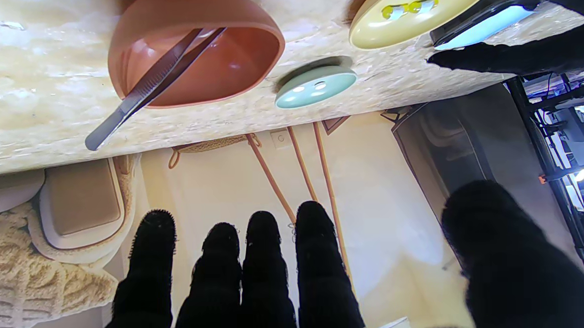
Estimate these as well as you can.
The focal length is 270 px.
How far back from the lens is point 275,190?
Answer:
22.5 in
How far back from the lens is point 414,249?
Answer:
25.9 in
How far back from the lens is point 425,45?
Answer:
13.3 in
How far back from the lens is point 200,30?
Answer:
5.6 in
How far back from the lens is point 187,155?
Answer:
19.5 in
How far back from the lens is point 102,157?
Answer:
15.8 in
